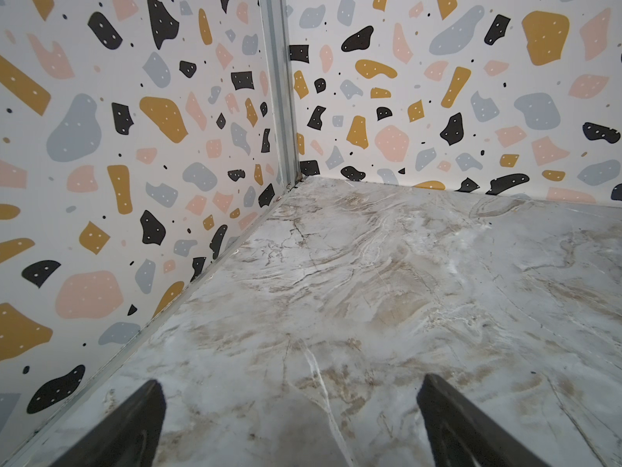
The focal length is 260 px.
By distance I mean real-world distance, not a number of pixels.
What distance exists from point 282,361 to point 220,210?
0.888 feet

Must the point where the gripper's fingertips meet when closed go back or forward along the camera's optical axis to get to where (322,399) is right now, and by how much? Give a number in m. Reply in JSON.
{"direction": "forward", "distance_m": 0.105}

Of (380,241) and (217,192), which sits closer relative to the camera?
(380,241)

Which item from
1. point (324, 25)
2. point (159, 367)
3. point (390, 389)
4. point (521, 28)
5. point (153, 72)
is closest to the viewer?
point (390, 389)

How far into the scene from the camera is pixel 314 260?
1.074 feet

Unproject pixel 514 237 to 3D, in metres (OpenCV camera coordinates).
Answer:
(0.247, 0.005, 0.340)

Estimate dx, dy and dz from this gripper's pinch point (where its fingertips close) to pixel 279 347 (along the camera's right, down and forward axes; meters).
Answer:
(-0.021, 0.042, 0.142)

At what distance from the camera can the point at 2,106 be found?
189mm

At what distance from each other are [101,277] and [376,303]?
0.296 meters

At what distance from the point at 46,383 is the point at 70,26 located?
31.1 cm

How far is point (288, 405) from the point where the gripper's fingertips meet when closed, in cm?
12.3

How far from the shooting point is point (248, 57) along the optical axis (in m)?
0.423

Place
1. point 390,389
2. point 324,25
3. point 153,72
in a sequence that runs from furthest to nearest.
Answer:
point 324,25, point 153,72, point 390,389

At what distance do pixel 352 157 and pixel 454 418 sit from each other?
49.3 centimetres

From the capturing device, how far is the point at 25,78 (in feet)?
0.653

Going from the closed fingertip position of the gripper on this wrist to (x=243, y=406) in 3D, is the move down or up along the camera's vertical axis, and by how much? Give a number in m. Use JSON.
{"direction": "down", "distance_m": 0.070}

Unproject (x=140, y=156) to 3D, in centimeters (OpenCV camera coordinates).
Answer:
(-19.7, -8.3, 29.1)

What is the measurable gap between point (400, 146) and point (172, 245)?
1.329 feet

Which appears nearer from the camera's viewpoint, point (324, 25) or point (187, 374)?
point (187, 374)

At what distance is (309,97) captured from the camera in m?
0.499

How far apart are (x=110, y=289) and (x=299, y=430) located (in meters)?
0.250

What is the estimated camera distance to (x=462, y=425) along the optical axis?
0.219 ft

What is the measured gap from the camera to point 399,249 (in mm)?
335

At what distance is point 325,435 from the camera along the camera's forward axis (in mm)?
177

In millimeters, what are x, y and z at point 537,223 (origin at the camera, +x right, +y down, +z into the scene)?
(287, -11, 359)

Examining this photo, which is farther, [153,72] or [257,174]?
[257,174]

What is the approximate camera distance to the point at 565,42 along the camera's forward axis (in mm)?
355
